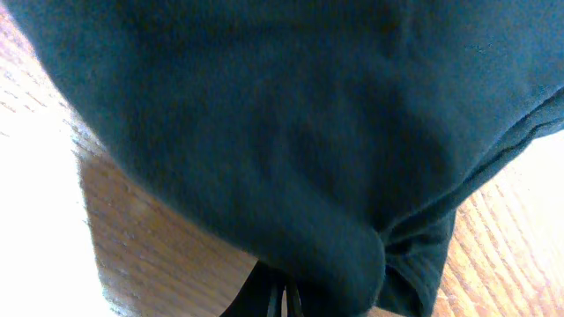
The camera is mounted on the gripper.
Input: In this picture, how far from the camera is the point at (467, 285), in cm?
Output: 16.7 cm
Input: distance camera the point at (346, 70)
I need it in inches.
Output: 4.2 in
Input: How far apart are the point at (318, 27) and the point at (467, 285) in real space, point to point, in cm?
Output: 16.8 cm
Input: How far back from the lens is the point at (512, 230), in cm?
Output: 17.7 cm
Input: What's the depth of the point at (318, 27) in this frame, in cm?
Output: 10.0 cm
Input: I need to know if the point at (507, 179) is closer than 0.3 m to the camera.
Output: yep
